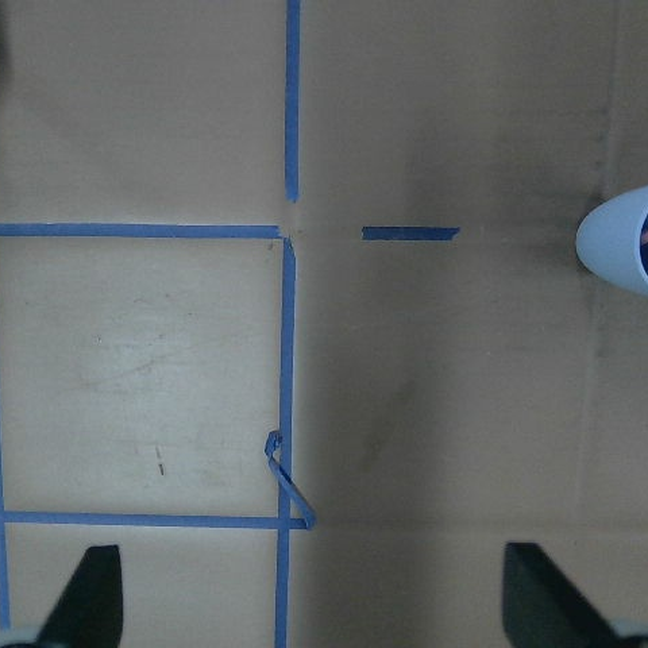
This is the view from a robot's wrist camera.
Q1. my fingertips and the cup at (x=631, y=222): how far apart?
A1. 32.5 centimeters

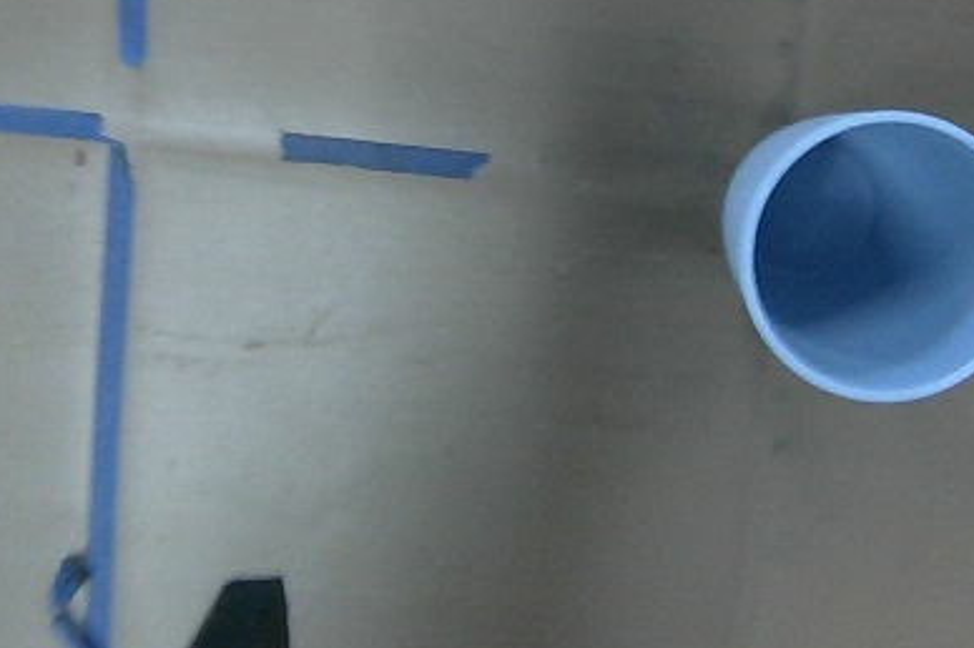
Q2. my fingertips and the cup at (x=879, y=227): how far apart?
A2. 26.8 centimeters

